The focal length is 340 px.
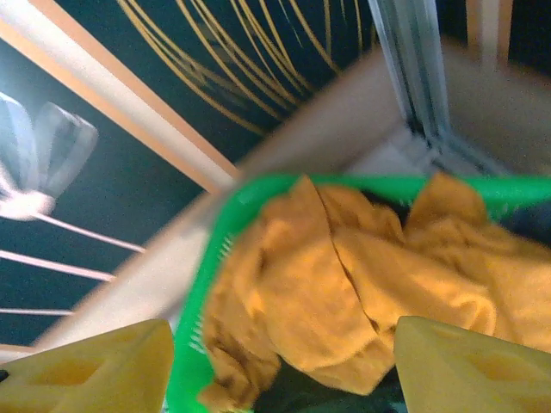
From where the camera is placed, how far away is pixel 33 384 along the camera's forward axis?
0.201 ft

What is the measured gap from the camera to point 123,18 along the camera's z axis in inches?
9.71

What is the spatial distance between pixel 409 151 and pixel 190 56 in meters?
0.299

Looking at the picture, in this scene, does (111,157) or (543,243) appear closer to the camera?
(543,243)

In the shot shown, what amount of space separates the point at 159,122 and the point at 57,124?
0.081 metres

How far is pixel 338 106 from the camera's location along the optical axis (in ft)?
1.292

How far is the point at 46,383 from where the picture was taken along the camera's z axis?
6.3 centimetres

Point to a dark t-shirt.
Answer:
(318, 400)

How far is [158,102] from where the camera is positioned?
29.9 centimetres

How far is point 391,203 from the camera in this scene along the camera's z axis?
0.978ft

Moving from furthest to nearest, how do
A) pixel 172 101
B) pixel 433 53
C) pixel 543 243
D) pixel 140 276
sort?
1. pixel 140 276
2. pixel 433 53
3. pixel 172 101
4. pixel 543 243

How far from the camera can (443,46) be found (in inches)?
13.48

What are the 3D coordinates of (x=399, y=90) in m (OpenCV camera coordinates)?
(0.152, -0.146, 0.413)

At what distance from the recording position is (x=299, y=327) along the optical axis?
27.1 cm

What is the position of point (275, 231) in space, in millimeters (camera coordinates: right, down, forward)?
(1, 19, 304)

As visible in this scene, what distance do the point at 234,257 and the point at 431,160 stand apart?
27.8 cm

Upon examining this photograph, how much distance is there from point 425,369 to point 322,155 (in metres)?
0.377

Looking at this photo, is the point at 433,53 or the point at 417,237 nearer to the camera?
the point at 417,237
